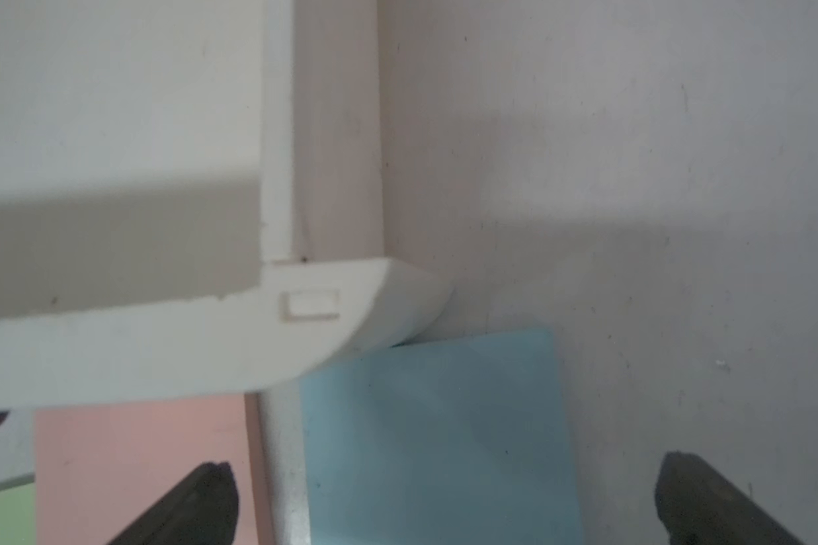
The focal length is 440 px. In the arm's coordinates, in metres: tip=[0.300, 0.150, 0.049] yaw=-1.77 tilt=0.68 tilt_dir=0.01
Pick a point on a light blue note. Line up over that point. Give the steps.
Light blue note: pixel (436, 424)
Where the gripper would land: (445, 434)
Error right in the image ≈ -0.003 m
Error up in the image ≈ 0.003 m
Image right, in the arm's axes = (cos(yaw), sin(yaw)) = (cos(-1.77), sin(-1.77)) = (-0.198, -0.980)
Image up, in the arm's axes = (-sin(yaw), cos(yaw)) = (0.980, -0.198)
Move = error right * image right + error up * image up = -0.003 * (-0.198, -0.980) + 0.003 * (0.980, -0.198) = (0.004, 0.002) m
Target = tip + move = (0.300, 0.150) + (0.004, 0.002) = (0.304, 0.152) m
Distance to move = sqrt(0.004^2 + 0.002^2) = 0.004 m
Lined up before the move (within 0.02 m)? 0.004 < 0.02, so yes
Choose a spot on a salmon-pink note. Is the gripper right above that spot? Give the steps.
Salmon-pink note: pixel (142, 466)
Where the gripper would land: (445, 434)
Error right in the image ≈ -0.097 m
Error up in the image ≈ -0.014 m
Image right, in the arm's axes = (cos(yaw), sin(yaw)) = (cos(-1.77), sin(-1.77)) = (-0.198, -0.980)
Image up, in the arm's axes = (-sin(yaw), cos(yaw)) = (0.980, -0.198)
Move = error right * image right + error up * image up = -0.097 * (-0.198, -0.980) + (-0.014) * (0.980, -0.198) = (0.005, 0.098) m
Target = tip + move = (0.300, 0.150) + (0.005, 0.098) = (0.305, 0.248) m
Distance to move = sqrt(0.005^2 + 0.098^2) = 0.098 m
Lined up (within 0.02 m)? 0.098 >= 0.02, so no
